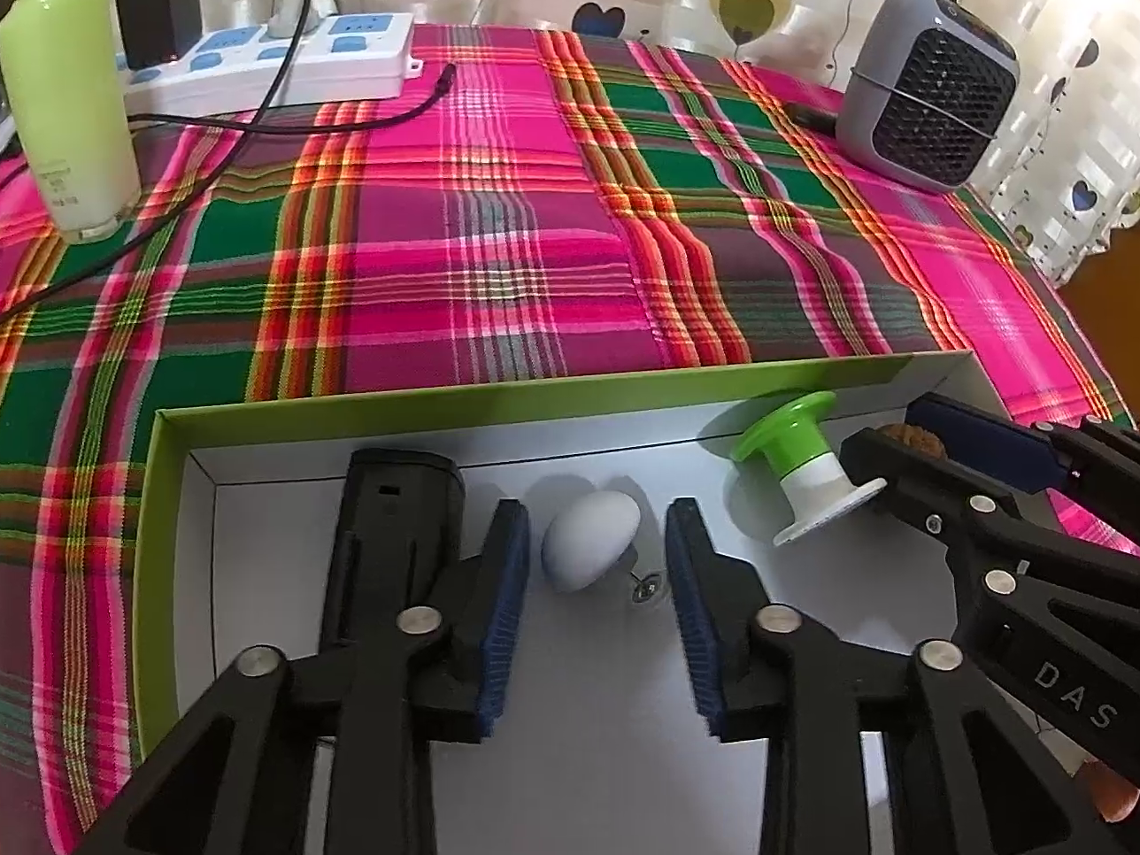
[request] Give me the width of the white egg, please. (Unit: mm) Write numbers in words.
[reply] sixteen millimetres
[request] What depth does the camera see the box at, in mm? Write numbers in words.
[reply] one hundred ten millimetres
[request] Looking at this photo, what's the depth of the white egg, in mm? Write numbers in words.
[reply] one hundred nine millimetres
